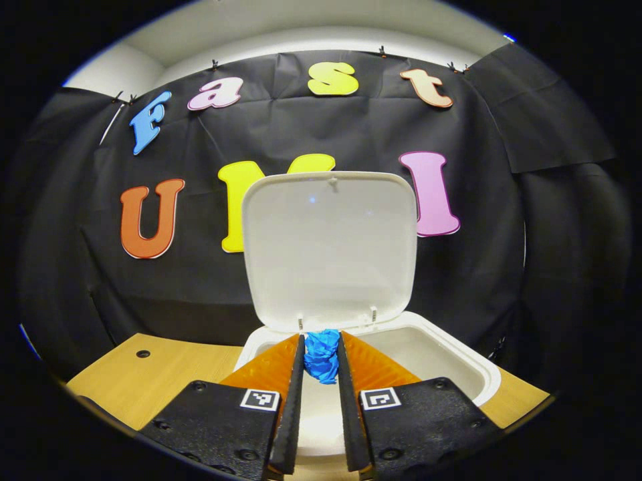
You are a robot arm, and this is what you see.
In the depth comparison of the spot at pixel (x=342, y=343) and the spot at pixel (x=293, y=247), the closer one is the spot at pixel (x=342, y=343).
Seen from the camera, the spot at pixel (x=326, y=222) lies at a depth of 21.0 centimeters.
In this photo, of the spot at pixel (x=435, y=379) and the spot at pixel (x=278, y=198), the one closer to the camera is the spot at pixel (x=435, y=379).
The spot at pixel (x=363, y=377) lies at roughly 7.9 centimeters from the camera.
